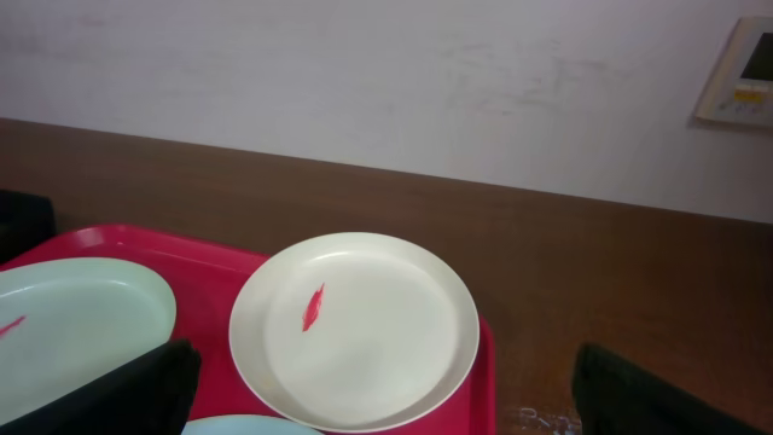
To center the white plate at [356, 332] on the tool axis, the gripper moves 2 cm left and 14 cm down.
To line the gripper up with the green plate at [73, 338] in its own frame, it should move 23 cm left and 13 cm down.
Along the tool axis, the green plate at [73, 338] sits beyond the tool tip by 15 cm.
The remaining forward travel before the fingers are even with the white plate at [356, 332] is 17 cm.
